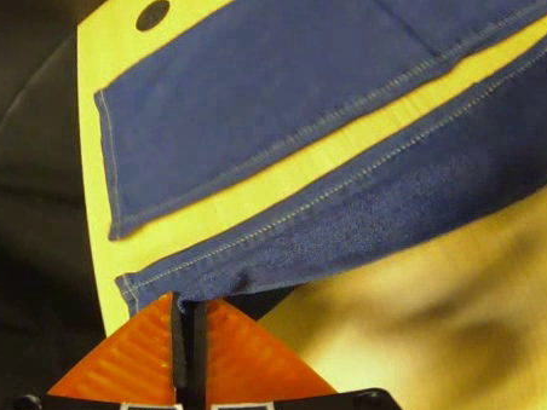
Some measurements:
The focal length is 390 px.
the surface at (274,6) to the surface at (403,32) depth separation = 2.6 inches
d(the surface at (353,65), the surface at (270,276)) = 6.8 inches
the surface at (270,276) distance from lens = 9.6 inches
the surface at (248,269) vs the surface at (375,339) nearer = the surface at (375,339)
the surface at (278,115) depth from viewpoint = 10.7 inches
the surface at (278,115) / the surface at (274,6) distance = 5.3 inches
